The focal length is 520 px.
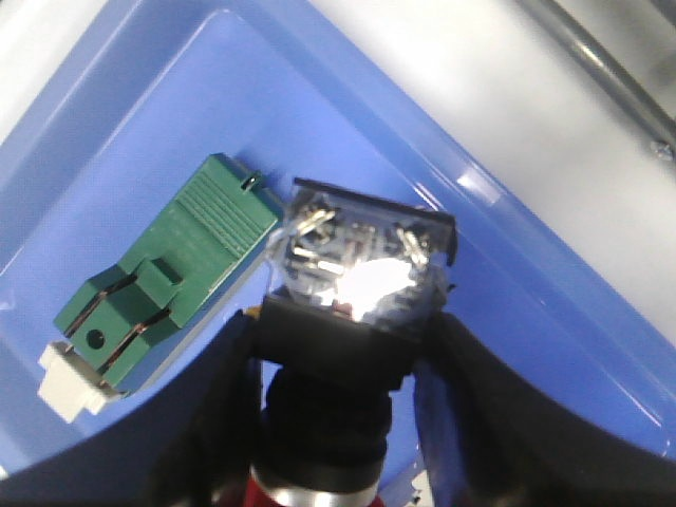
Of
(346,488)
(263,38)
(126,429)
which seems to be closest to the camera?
(126,429)

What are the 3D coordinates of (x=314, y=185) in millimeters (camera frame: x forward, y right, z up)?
(118, -6, 10)

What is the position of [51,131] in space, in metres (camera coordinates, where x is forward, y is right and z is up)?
(0.247, -0.136, 0.047)

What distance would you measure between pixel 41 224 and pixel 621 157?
284 mm

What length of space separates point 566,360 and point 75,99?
9.88 inches

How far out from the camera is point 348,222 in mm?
113

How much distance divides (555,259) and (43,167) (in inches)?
9.39

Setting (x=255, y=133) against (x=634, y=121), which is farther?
(x=255, y=133)

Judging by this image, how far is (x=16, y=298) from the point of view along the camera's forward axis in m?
0.285

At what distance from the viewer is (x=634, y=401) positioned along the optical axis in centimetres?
22.1

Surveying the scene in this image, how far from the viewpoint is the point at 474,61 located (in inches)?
9.14

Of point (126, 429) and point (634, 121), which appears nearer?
point (126, 429)

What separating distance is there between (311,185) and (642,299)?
17.5cm

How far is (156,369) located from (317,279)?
175mm

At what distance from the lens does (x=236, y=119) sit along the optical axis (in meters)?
0.254

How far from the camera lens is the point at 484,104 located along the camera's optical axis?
0.232 meters

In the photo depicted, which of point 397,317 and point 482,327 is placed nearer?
point 397,317

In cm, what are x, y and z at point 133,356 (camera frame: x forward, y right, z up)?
(22.0, -8.7, -5.3)

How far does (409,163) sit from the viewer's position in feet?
0.739

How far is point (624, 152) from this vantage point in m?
0.221

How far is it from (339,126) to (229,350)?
0.161m

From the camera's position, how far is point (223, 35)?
9.93 inches

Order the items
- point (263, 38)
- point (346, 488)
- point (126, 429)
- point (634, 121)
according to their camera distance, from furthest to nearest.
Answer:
point (263, 38)
point (634, 121)
point (346, 488)
point (126, 429)
